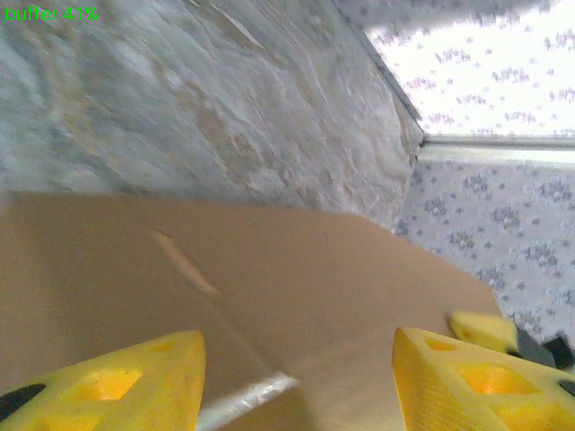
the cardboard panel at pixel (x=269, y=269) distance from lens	221mm
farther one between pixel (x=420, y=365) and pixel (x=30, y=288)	pixel (x=30, y=288)
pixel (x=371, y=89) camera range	529mm
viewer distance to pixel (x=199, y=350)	90mm
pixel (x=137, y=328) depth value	142mm
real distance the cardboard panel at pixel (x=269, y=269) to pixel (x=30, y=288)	121mm
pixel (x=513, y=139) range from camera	644mm
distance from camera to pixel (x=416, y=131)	678mm
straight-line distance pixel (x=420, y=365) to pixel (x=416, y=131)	671mm
